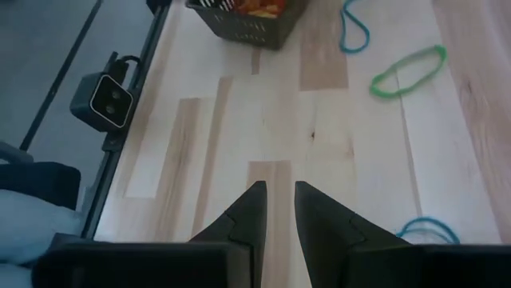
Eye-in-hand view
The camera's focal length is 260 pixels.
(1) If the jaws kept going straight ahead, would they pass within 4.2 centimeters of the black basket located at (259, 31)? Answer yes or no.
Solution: No.
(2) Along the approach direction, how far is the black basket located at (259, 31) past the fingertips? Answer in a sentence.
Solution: Counting only the direction the gripper points, the black basket located at (259, 31) is ahead of the jaw tips by 0.18 meters.
